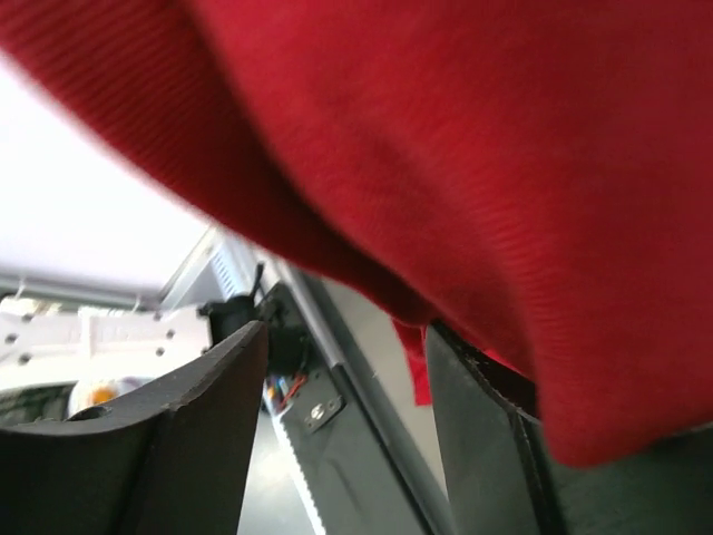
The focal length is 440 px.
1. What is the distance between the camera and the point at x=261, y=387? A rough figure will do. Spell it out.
thirteen centimetres
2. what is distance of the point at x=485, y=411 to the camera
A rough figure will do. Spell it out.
nine centimetres
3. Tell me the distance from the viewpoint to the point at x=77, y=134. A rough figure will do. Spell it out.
fifty-five centimetres
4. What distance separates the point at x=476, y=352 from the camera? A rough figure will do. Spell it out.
eleven centimetres
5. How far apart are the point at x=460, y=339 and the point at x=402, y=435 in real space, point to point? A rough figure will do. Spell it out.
thirty-six centimetres
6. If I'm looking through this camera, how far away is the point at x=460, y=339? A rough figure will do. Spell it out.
thirteen centimetres
